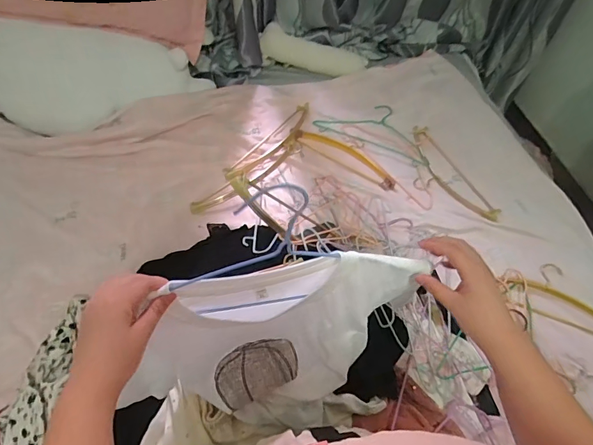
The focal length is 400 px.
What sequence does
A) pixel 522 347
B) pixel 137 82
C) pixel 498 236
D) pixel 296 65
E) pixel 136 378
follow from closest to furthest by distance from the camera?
pixel 522 347, pixel 136 378, pixel 498 236, pixel 137 82, pixel 296 65

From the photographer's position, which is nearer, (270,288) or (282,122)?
(270,288)

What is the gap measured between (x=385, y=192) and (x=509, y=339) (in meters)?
0.739

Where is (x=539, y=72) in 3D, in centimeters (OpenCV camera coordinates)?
(94.9, -58.5, 156.3)

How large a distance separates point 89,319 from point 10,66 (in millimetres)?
1016

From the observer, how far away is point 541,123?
1645mm

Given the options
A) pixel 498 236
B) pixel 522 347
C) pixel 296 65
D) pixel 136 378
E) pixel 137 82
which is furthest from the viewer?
pixel 296 65

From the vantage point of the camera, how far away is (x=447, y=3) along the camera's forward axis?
140.3 centimetres

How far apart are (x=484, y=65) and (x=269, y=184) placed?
40.35 inches

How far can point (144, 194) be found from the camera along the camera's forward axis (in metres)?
1.081

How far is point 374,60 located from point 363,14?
16.5 centimetres

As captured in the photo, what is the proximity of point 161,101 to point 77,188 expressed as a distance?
35.2 centimetres

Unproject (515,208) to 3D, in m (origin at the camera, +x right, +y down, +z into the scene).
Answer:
(0.596, -0.039, 1.089)

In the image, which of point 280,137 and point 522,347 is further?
point 280,137

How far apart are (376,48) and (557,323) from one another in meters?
1.017

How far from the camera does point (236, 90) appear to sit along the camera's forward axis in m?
1.274

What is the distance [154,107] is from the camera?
1.201 m

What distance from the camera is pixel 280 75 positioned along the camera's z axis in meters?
1.375

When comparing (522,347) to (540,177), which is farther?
(540,177)

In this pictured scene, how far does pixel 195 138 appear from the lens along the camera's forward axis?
1175mm

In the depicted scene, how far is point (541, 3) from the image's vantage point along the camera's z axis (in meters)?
1.379

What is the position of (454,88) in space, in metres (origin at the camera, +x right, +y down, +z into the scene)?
(0.495, -0.421, 1.258)

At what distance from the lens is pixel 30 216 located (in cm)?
102.5
